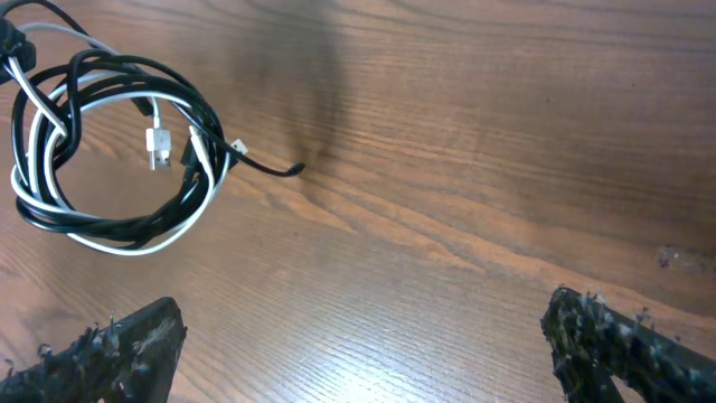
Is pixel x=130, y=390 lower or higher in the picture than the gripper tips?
lower

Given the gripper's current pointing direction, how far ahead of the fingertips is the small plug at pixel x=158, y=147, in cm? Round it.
14 centimetres

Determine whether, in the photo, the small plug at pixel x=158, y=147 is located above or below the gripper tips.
above

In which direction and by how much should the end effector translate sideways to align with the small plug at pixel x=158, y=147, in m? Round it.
left by 0.12 metres

